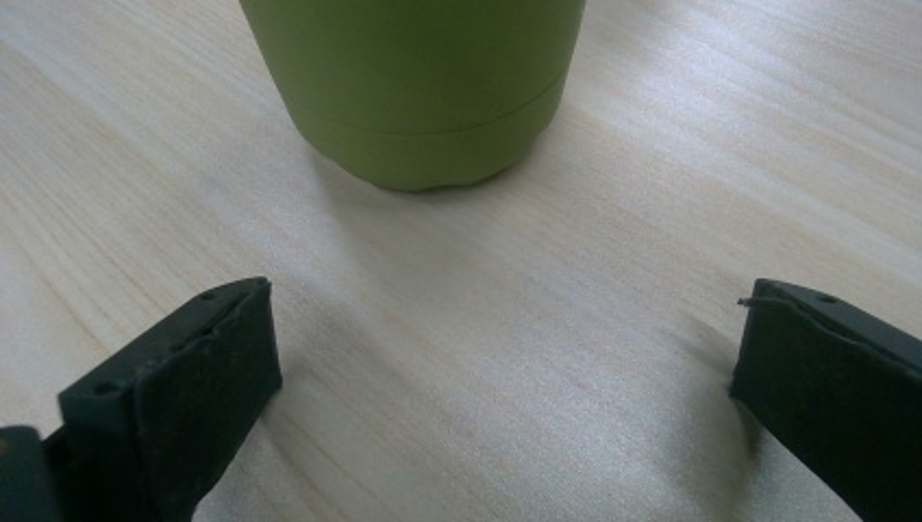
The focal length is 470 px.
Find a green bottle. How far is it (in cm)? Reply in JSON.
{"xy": [414, 88], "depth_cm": 8.2}
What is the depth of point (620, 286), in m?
0.11
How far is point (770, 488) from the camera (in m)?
0.09
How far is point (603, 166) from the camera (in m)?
0.12
